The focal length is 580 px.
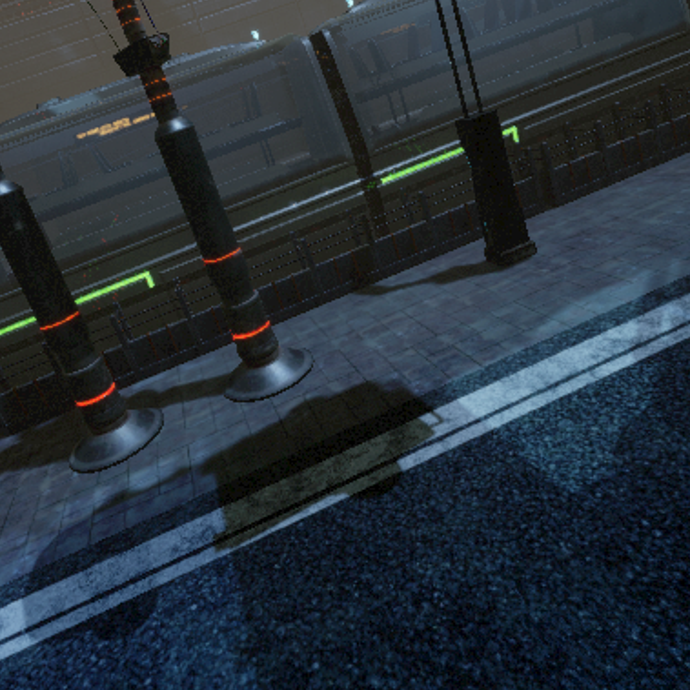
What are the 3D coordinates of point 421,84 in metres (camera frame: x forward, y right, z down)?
(18.38, 2.46, -8.57)

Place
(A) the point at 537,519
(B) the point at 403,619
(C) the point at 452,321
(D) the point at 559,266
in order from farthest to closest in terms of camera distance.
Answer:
(D) the point at 559,266 > (C) the point at 452,321 > (A) the point at 537,519 > (B) the point at 403,619

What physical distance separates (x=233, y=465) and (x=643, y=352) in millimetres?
4762

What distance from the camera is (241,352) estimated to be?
858 cm

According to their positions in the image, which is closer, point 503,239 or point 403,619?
point 403,619

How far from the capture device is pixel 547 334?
25.4 ft

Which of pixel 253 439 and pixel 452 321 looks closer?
pixel 253 439

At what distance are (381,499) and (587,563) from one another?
1.83 m

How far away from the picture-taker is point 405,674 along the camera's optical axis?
14.6 feet

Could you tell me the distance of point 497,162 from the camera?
9.18 metres

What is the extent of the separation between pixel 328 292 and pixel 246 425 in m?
3.70

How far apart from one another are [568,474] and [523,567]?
1.07 m

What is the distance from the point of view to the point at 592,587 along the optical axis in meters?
4.65

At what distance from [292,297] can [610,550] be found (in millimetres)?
6880

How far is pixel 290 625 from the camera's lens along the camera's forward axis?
198 inches

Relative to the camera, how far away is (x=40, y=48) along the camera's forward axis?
27956 mm

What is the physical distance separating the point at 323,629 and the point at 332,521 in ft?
3.64

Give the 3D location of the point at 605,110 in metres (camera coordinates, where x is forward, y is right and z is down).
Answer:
(13.02, 5.70, -5.28)

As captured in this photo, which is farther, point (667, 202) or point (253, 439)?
point (667, 202)

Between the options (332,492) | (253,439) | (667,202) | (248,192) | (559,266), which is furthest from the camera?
(248,192)

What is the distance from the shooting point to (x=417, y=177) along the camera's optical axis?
12108mm

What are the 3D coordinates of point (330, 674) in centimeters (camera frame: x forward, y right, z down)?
(458, -15, 228)

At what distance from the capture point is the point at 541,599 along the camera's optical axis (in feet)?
15.3
